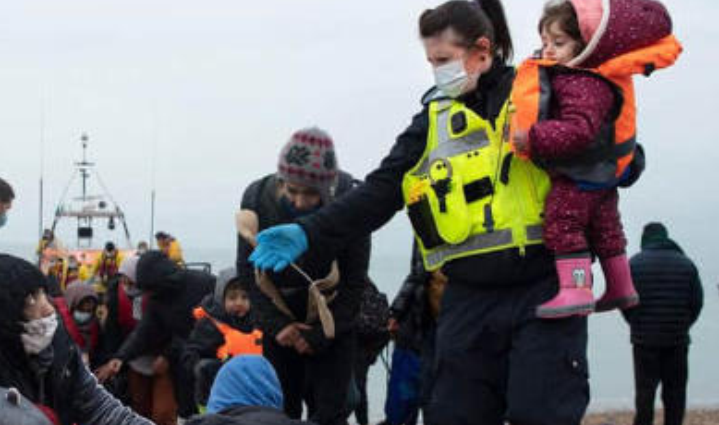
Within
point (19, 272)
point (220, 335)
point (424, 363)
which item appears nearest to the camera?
point (19, 272)

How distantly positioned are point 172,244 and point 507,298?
1727 cm

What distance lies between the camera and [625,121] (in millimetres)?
3068

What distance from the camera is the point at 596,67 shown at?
3.07 meters

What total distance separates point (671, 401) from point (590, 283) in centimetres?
567

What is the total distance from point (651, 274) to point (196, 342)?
468 centimetres

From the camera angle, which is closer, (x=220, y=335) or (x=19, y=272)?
(x=19, y=272)

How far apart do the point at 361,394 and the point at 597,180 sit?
5.43m

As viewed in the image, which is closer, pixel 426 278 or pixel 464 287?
pixel 464 287

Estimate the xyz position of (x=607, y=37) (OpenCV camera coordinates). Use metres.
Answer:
(0.87, -0.62, 3.01)

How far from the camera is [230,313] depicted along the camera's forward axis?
5.40 m

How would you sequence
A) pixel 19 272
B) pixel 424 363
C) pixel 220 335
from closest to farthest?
pixel 19 272, pixel 220 335, pixel 424 363

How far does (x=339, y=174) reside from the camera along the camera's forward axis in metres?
4.25

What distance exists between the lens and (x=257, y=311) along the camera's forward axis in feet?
13.7

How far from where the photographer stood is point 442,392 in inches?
125

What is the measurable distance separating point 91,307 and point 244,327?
2.41 metres

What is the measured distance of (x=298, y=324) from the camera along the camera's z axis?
4059 millimetres

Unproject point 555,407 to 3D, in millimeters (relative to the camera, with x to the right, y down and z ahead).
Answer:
(696, 703, 2906)

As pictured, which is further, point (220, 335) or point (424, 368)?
point (424, 368)

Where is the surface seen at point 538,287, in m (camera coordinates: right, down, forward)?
(0.66, 0.28, 3.05)

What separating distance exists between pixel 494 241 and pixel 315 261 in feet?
3.99

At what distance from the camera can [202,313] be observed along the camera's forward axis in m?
5.69

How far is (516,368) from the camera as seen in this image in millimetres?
2987
